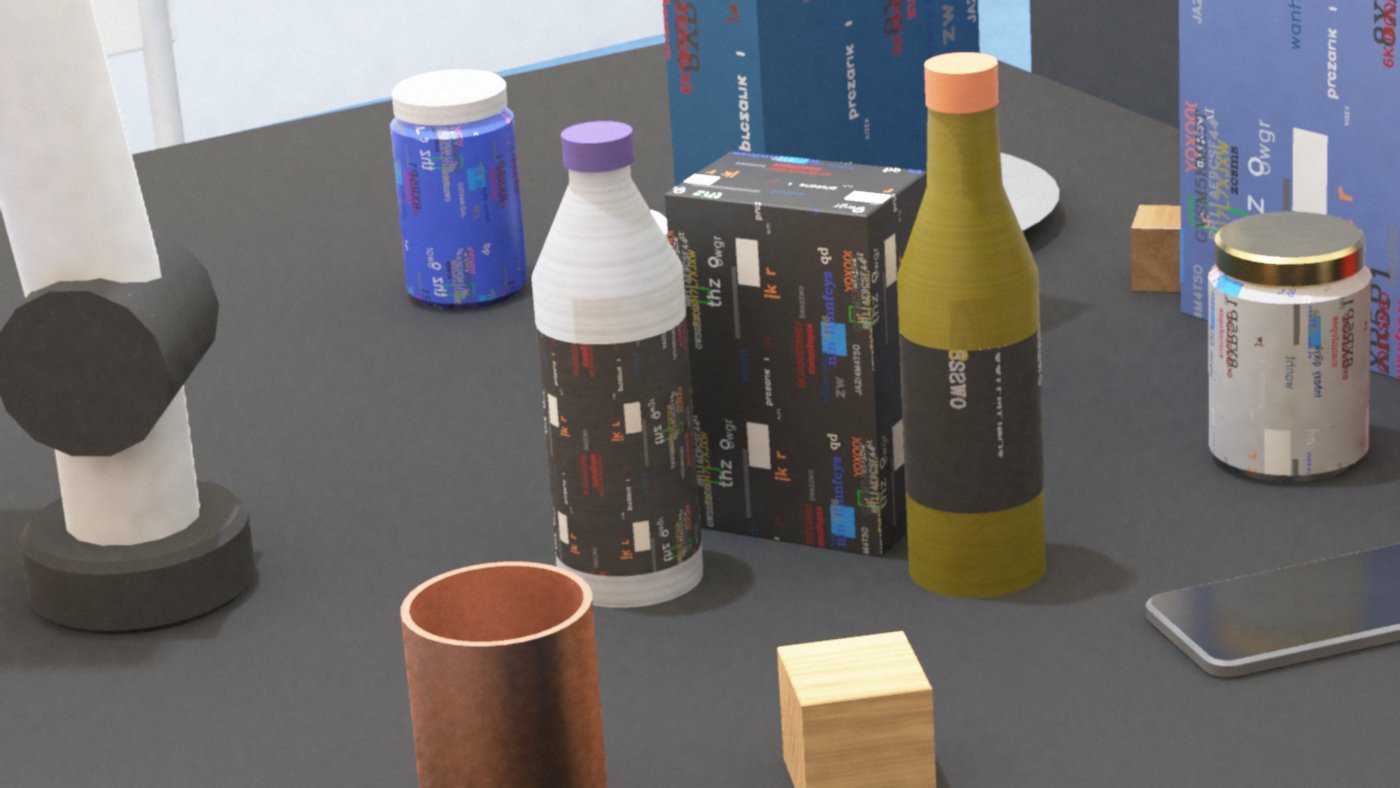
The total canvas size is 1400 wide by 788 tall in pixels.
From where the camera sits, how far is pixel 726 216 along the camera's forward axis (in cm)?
140.3

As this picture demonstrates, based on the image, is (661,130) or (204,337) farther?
(661,130)

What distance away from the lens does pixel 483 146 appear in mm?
1725

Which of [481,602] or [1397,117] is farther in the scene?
[1397,117]

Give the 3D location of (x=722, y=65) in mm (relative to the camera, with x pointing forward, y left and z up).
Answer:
(1523, -11, 156)

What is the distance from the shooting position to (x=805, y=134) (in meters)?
1.543

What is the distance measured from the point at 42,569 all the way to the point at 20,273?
0.131 meters

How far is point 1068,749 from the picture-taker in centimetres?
125.6

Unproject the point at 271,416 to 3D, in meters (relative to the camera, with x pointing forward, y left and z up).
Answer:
(1.632, 0.218, -0.011)

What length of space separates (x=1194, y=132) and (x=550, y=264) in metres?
0.433

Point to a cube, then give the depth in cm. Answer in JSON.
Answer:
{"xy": [856, 714], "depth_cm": 120.2}

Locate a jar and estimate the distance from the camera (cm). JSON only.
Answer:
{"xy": [458, 189], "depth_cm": 172.8}

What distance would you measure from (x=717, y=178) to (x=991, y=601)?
22.4 cm

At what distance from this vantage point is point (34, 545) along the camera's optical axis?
1.414 m

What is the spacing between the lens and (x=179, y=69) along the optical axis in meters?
4.713

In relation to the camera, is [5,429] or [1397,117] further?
[5,429]

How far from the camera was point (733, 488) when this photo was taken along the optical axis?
1454mm

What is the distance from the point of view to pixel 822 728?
120.2 centimetres

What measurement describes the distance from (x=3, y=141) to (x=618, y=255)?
262 mm
